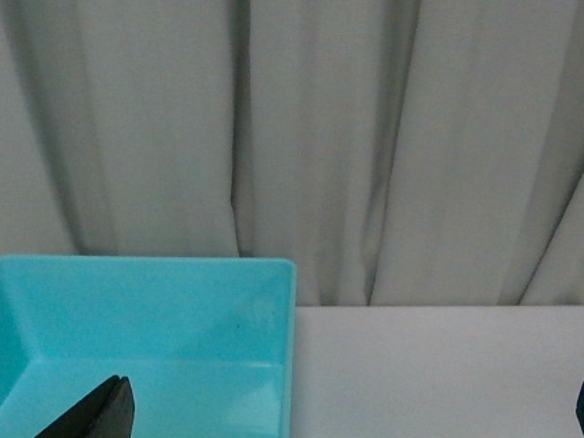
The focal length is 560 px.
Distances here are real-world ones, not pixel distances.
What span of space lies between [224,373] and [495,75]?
12.37 inches

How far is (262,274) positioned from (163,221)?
10.4 cm

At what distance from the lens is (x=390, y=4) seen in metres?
0.399

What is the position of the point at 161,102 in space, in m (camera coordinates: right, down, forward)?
(-0.095, -0.085, 0.415)

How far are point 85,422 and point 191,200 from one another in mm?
383

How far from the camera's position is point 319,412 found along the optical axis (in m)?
0.424

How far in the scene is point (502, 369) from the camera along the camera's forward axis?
46.9cm

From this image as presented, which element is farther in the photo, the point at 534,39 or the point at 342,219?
the point at 342,219

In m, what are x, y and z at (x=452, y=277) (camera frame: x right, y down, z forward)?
(0.153, 0.056, 0.524)

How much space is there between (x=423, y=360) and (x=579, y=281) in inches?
7.32

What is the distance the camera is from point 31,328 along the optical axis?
1.521ft

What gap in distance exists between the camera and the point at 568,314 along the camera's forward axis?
21.21 inches

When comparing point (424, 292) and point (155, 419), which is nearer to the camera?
point (155, 419)

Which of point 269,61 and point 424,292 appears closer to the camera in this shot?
point 269,61

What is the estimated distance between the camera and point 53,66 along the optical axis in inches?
16.46

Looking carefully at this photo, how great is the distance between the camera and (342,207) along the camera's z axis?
18.54 inches

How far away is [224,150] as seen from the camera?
431 mm

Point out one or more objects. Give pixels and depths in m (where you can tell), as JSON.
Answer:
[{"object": "pale curtain", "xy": [437, 103], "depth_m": 0.418}, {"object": "turquoise tray", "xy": [131, 299]}]
